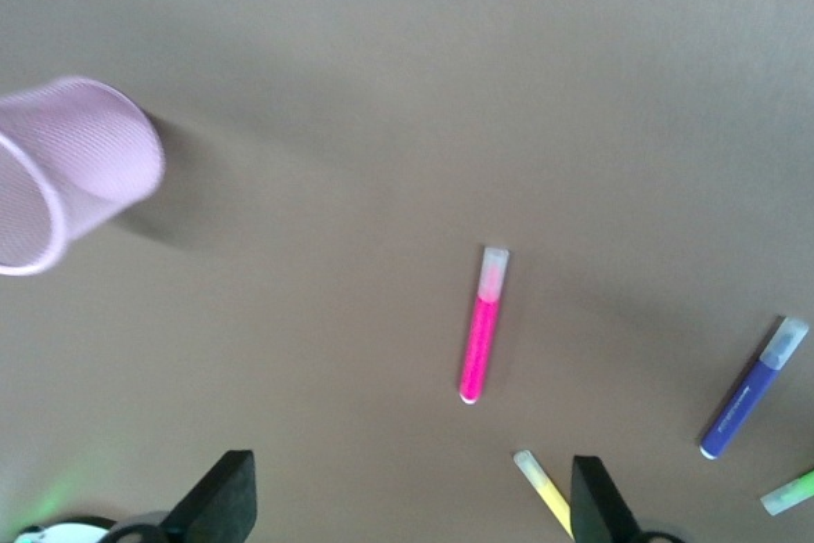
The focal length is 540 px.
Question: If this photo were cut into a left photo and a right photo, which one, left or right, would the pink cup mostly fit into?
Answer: left

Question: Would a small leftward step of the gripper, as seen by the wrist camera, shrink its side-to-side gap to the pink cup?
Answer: yes

